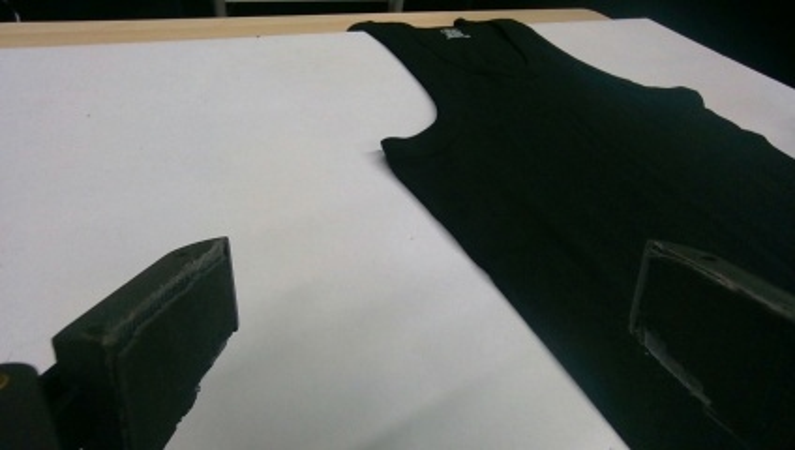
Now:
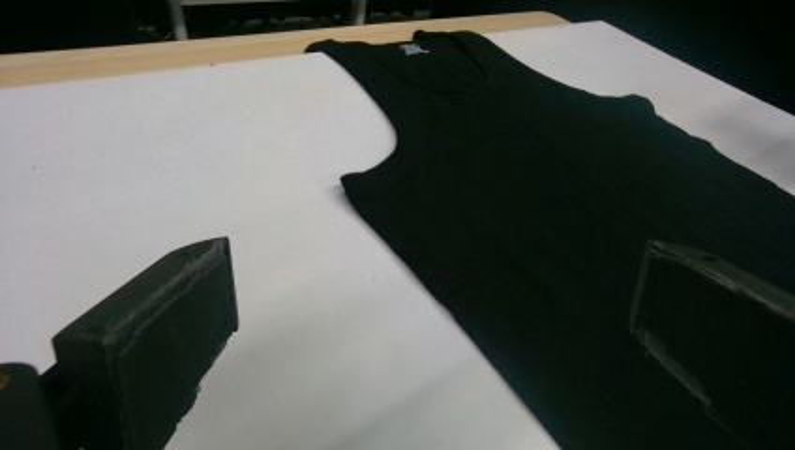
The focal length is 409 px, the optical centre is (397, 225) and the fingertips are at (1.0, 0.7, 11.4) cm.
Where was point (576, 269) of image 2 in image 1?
[620, 245]
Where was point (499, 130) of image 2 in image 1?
[541, 111]
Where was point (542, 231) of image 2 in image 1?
[585, 207]
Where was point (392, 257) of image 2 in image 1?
[430, 219]
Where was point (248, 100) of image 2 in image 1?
[291, 69]
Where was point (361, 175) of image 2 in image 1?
[401, 141]
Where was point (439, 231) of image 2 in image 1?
[479, 199]
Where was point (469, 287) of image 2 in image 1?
[508, 253]
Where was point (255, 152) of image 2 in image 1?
[297, 115]
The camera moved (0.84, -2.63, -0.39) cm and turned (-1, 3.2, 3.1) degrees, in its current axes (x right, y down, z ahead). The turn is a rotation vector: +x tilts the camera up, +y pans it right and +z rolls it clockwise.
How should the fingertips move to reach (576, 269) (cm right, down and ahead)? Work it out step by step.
Same point in image 1: (620, 245)
Lens distortion: small
With the camera's turn undone = (620, 245) rotated by (1, -3.2, -3.1) degrees = (592, 226)
Parallax in y = 226 - 269 = -43 px
Pixels from centre = 226 - 225 = 1 px
Depth = (focal length * move down - pixels from centre * move ahead) / parallax = (409 * (-2.63) - 1 * (-0.39)) / (-43) = (-1075.67 - (-0.39)) / (-43) = -1075.28 / (-43) = 25.0 cm
Right of the camera = (x - centre x) * depth / focal length = (576 - 397) * 25.0 / 409 = 10.9 cm
Down from the camera = (y - centre y) * depth / focal length = (269 - 225) * 25.0 / 409 = 2.7 cm
From the fingertips = (right, down, depth) - fingertips = (10.9, 2.7, 25.0) - (1.0, 0.7, 11.4) = (9.9, 2.0, 13.6) cm
Between the fingers? no
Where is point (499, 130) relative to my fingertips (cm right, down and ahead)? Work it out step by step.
Same point in image 1: (541, 111)
Lens distortion: small
With the camera's turn undone = (541, 111) rotated by (1, -3.2, -3.1) degrees = (510, 98)
Parallax in y = 98 - 130 = -32 px
Pixels from centre = 98 - 225 = -127 px
Depth = (focal length * move down - pixels from centre * move ahead) / parallax = (409 * (-2.63) - (-127) * (-0.39)) / (-32) = (-1075.67 - 49.53) / (-32) = -1125.2 / (-32) = 35.2 cm
Right of the camera = (x - centre x) * depth / focal length = (499 - 397) * 35.2 / 409 = 8.8 cm
Down from the camera = (y - centre y) * depth / focal length = (130 - 225) * 35.2 / 409 = -8.2 cm
From the fingertips = (right, down, depth) - fingertips = (8.8, -8.2, 35.2) - (1.0, 0.7, 11.4) = (7.8, -8.9, 23.8) cm
Between the fingers? no
